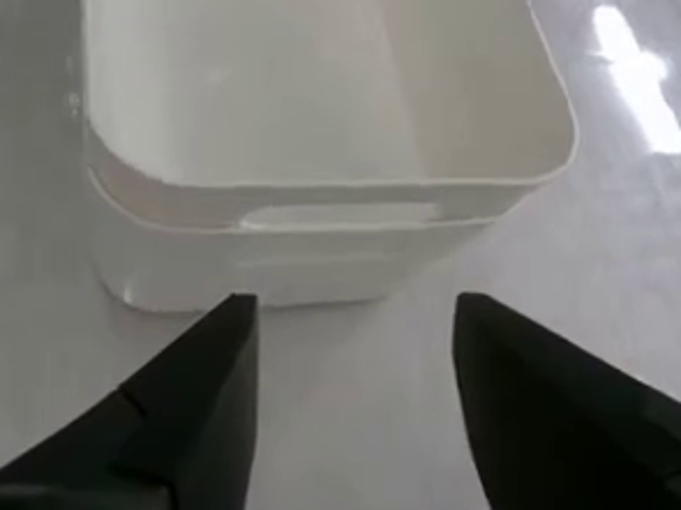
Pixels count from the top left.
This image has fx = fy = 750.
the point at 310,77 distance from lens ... 33.1 cm
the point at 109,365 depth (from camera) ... 25.2 cm
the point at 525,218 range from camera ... 33.9 cm
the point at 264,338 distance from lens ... 27.4 cm
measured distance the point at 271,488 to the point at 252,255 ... 8.2 cm
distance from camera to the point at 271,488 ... 25.2 cm
